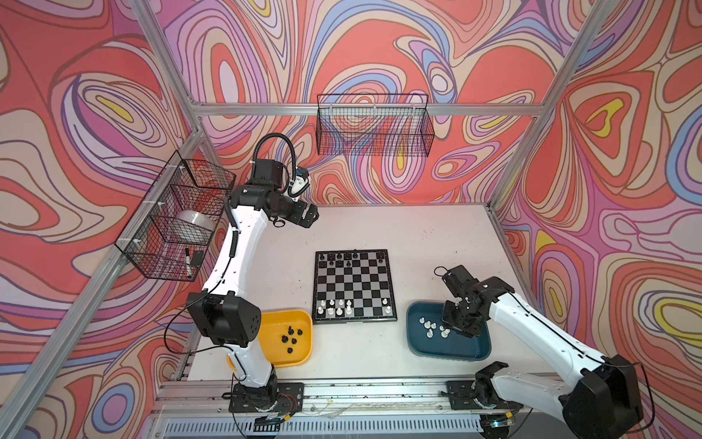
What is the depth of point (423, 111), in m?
0.912
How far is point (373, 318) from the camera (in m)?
0.883
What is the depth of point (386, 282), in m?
0.971
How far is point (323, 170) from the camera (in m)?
1.134
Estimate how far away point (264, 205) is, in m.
0.548
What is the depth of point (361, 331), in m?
0.876
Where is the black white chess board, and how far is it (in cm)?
(350, 286), 95.6 cm
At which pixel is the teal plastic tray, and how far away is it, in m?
(427, 338), 0.857 m
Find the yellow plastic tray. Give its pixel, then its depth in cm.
(286, 336), 85.0 cm
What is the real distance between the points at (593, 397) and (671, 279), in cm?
39.5
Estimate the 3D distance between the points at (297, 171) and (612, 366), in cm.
71.8
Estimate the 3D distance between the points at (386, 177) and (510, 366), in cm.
80.4
